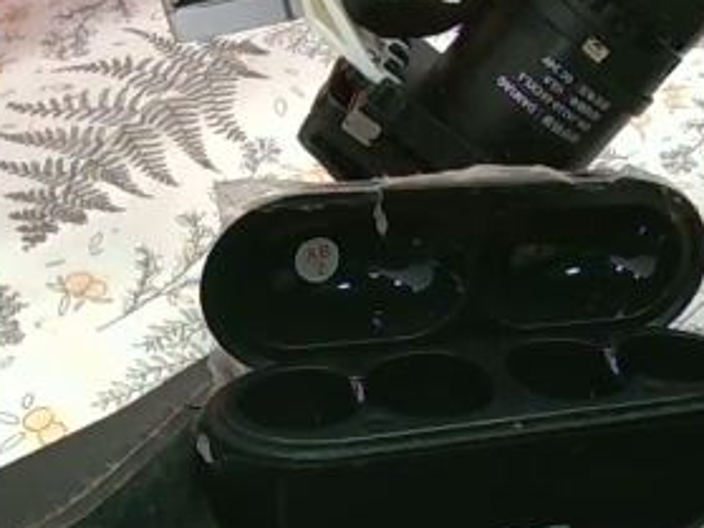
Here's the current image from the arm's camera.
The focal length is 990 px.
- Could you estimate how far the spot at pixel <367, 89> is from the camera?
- roughly 271 mm
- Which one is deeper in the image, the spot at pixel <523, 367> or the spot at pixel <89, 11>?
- the spot at pixel <89, 11>
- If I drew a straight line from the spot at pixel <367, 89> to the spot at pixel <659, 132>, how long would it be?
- roughly 247 mm
